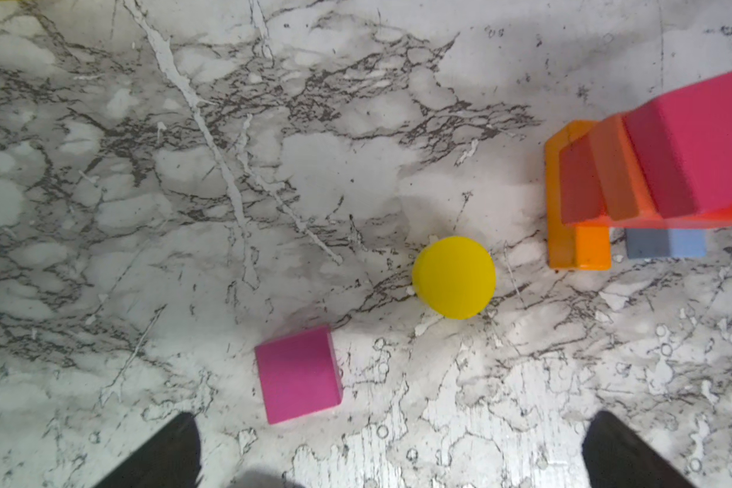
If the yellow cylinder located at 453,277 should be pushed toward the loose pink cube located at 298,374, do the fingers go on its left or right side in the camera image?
right
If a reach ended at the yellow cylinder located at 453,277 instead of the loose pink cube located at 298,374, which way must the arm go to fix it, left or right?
left
